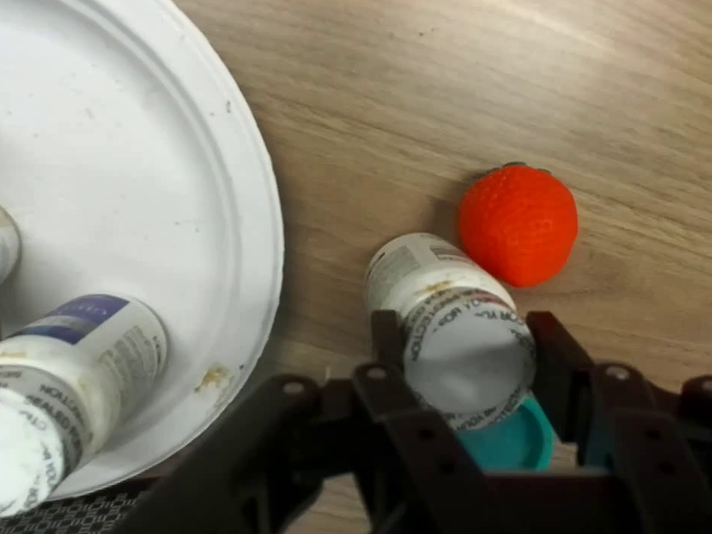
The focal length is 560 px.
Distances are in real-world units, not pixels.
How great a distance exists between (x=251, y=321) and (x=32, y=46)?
0.12 metres

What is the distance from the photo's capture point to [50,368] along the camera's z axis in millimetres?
161

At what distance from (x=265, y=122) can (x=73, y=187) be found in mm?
77

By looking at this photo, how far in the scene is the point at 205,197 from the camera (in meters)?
0.21

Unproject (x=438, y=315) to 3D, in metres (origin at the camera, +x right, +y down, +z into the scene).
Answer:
(0.023, 0.013, 0.151)

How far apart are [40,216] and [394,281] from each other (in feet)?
0.46

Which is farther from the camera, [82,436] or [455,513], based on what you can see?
[82,436]

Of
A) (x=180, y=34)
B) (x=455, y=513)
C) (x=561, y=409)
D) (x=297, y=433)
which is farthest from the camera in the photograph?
(x=180, y=34)

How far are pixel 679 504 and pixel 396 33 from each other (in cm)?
18.6

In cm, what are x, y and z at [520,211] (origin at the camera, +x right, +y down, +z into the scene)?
(5.8, -1.9, 19.4)

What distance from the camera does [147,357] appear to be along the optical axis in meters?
0.21

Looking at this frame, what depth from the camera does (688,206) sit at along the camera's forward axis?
0.24 m

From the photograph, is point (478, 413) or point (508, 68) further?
point (508, 68)

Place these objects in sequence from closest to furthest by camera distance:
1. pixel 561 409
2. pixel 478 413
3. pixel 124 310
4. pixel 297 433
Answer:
pixel 297 433, pixel 561 409, pixel 478 413, pixel 124 310

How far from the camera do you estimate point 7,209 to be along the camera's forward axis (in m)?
0.21

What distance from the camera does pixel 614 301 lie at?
24.9 cm

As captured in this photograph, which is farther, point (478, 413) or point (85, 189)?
point (85, 189)

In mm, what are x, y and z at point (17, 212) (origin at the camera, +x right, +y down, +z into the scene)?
(-130, -21, 215)

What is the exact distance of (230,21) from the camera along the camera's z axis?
8.13 inches

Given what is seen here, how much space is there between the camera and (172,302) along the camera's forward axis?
228 millimetres

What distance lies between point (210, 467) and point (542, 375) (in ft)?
0.32

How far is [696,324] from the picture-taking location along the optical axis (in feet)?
0.84

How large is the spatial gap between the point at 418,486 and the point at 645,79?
8.28 inches
